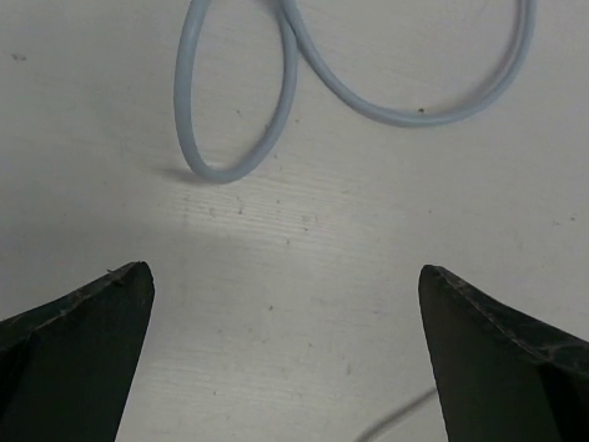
> Please tell me whether the spot at pixel column 557, row 247 or the spot at pixel column 41, row 185 is farther from the camera.
The spot at pixel column 557, row 247.
> For the spot at pixel column 413, row 346 and the spot at pixel column 120, row 321, how much farther from the camera is the first?
8.3 inches.
> What distance is the spot at pixel column 433, row 402 from the camera at?
13.5 inches.
